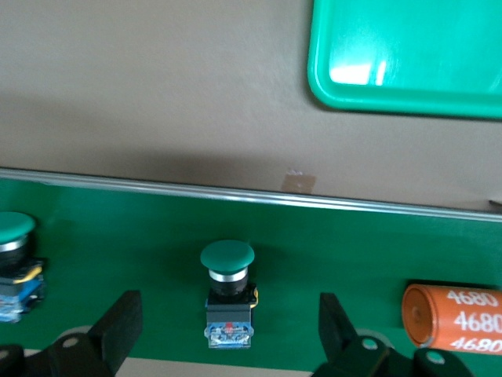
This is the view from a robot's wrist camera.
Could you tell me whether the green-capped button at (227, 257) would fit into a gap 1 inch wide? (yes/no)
no

